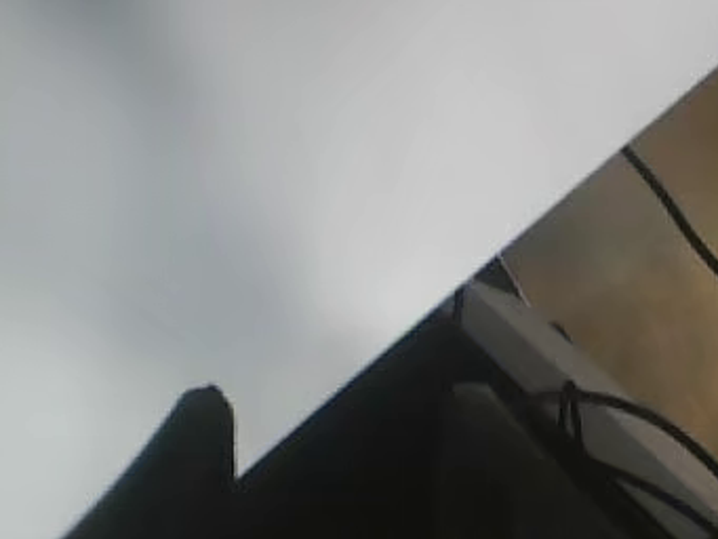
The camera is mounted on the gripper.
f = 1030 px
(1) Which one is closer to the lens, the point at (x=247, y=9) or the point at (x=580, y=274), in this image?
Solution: the point at (x=247, y=9)
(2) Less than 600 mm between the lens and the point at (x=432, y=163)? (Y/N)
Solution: Y
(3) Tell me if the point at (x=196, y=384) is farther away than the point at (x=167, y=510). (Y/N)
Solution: Y
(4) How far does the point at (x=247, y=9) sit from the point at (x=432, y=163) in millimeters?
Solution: 79 mm
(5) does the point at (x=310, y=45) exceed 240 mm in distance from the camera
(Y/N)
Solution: Y
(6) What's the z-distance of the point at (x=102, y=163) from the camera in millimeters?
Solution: 293 mm
